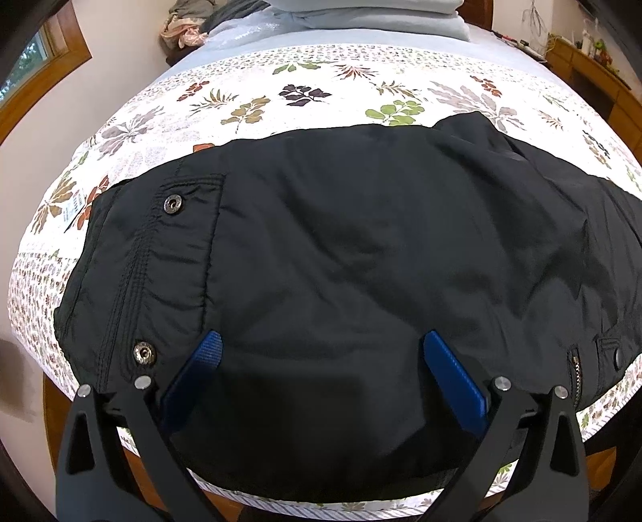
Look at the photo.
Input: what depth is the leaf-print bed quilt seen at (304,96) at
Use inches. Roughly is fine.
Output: About 11 inches
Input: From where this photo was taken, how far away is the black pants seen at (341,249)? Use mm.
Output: About 115 millimetres
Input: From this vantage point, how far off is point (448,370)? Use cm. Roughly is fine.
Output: About 8 centimetres
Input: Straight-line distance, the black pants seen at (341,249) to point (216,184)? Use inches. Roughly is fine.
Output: About 3 inches
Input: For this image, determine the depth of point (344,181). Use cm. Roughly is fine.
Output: About 12 centimetres
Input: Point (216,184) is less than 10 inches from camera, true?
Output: Yes
